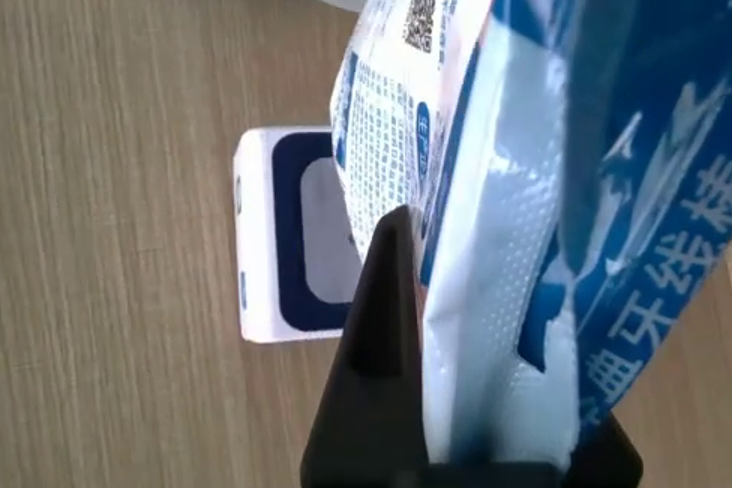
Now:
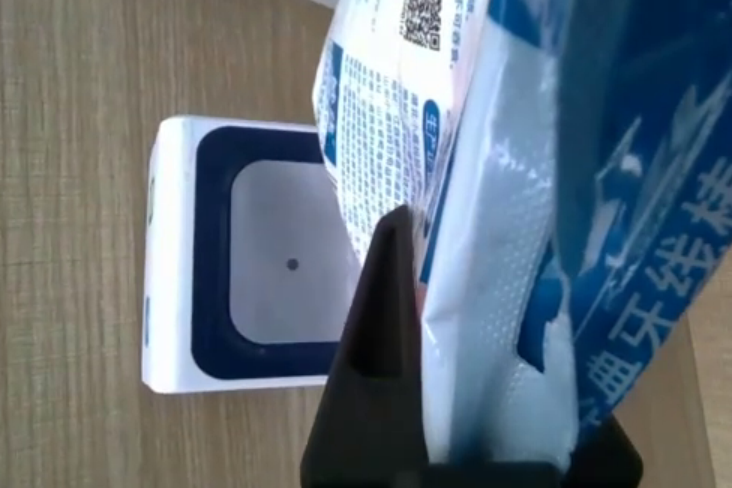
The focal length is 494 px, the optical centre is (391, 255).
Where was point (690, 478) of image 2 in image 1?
[731, 420]
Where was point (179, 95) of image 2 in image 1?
[250, 105]
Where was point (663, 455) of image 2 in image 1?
[703, 397]
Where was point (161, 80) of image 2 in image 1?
[236, 94]
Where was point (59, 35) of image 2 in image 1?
[156, 67]
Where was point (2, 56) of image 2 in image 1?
[118, 90]
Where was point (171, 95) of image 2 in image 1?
[245, 106]
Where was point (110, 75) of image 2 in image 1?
[197, 95]
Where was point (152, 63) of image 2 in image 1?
[228, 81]
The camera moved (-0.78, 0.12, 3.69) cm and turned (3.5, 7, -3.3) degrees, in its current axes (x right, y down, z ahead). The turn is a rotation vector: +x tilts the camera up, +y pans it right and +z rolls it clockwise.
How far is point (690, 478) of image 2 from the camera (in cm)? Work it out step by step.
Same point in image 1: (731, 420)
Lens distortion: small
With the camera's turn undone = (731, 420) rotated by (-3.5, -7, 3.3) degrees = (645, 458)
Disparity in x = 645 - 690 = -45 px
Pixels from centre = 645 - 391 = 254 px
Depth = (focal length * move right - pixels from centre * move ahead) / disparity = (494 * (-0.78) - 254 * 3.69) / (-45) = (-385.32 - 937.26) / (-45) = -1322.58 / (-45) = 29.4 cm
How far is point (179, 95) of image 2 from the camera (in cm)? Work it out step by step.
Same point in image 1: (250, 105)
Lens distortion: small
With the camera's turn undone = (250, 105) rotated by (-3.5, -7, 3.3) degrees = (194, 122)
Disparity in y = 122 - 95 = 27 px
Pixels from centre = 122 - 255 = -133 px
Depth = (focal length * move down - pixels from centre * move ahead) / disparity = (494 * 0.12 - (-133) * 3.69) / 27 = (59.28 - (-490.77)) / 27 = 550.05 / 27 = 20.4 cm
